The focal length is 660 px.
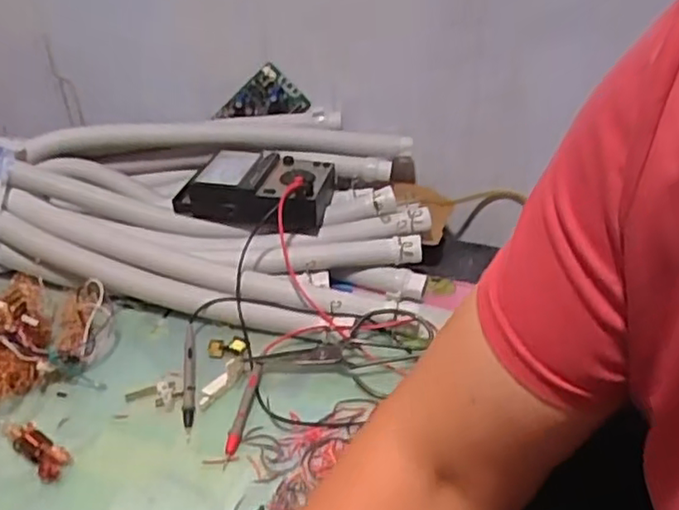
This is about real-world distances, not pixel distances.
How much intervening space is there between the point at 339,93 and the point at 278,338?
443mm

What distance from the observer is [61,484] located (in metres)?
0.576

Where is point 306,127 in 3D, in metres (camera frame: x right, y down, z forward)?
(-0.045, -0.175, 0.905)

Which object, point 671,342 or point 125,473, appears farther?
point 125,473

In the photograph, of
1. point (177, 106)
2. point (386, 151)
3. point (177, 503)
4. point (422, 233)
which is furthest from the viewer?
point (177, 106)

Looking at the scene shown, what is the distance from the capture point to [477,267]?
89.5 centimetres

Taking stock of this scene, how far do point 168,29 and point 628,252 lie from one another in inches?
31.42

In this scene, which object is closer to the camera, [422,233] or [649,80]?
[649,80]

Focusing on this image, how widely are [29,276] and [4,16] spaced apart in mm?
356

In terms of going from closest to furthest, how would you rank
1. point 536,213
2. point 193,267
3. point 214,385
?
point 536,213 → point 214,385 → point 193,267

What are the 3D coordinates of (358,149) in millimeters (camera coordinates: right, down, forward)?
(26, -145, 906)

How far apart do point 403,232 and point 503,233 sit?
267mm

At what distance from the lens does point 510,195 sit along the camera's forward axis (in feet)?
3.235

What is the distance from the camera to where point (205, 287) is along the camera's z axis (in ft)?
2.434

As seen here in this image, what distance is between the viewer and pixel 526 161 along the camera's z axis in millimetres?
1025

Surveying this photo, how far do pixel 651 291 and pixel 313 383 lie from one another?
1.510 ft

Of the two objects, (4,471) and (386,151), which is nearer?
(4,471)

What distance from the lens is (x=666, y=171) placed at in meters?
0.241

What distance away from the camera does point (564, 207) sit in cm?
28.3

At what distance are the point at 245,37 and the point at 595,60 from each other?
51.8 centimetres

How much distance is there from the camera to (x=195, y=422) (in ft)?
2.076

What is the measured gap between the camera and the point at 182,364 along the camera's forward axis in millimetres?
686

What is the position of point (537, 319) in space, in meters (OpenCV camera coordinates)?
(0.086, 0.028, 0.285)
